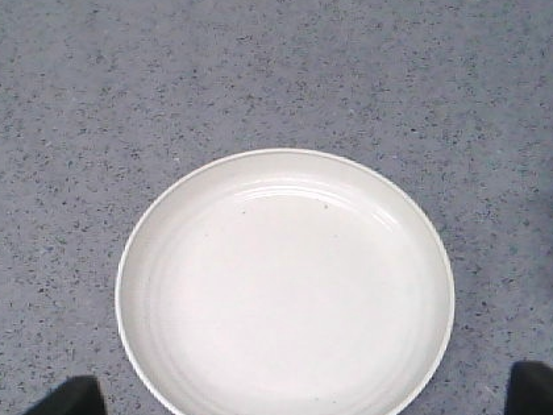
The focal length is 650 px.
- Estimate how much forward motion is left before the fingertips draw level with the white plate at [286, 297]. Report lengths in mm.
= 258
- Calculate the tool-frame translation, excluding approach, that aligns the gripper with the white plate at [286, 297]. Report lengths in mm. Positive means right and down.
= [-7, 101]
